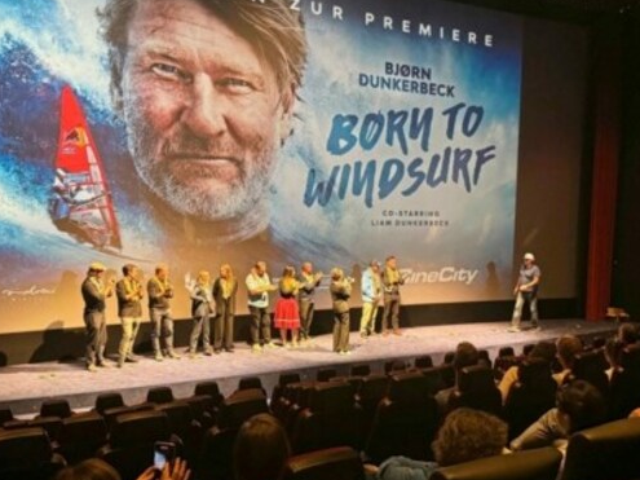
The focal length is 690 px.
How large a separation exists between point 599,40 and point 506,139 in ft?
9.36

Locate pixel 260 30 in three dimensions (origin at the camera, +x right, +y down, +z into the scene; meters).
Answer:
(-0.84, -2.98, 9.74)

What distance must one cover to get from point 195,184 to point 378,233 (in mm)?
3156

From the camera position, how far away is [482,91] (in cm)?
1188

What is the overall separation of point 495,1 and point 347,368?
7197 millimetres

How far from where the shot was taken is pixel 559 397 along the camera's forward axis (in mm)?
3359

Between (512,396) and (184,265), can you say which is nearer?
(512,396)

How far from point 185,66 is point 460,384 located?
6.28 m

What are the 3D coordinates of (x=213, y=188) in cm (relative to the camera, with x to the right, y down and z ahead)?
(-146, -72, 960)

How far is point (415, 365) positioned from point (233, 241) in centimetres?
415

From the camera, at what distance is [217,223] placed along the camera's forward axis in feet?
31.8

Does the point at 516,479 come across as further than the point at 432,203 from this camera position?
No

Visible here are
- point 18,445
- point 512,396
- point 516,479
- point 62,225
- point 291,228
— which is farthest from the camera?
point 291,228

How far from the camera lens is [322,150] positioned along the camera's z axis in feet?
34.4

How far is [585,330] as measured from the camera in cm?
1167

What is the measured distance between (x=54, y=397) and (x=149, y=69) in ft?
14.2

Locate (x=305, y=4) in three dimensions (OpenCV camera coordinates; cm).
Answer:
(-21, -349, 1012)

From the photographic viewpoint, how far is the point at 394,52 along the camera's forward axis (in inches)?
435

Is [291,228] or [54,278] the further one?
[291,228]

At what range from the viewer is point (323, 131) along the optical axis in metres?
10.5

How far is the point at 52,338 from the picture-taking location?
8.62 m

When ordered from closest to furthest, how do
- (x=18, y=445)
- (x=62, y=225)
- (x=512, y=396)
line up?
1. (x=18, y=445)
2. (x=512, y=396)
3. (x=62, y=225)

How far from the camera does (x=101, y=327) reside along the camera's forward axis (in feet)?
26.6
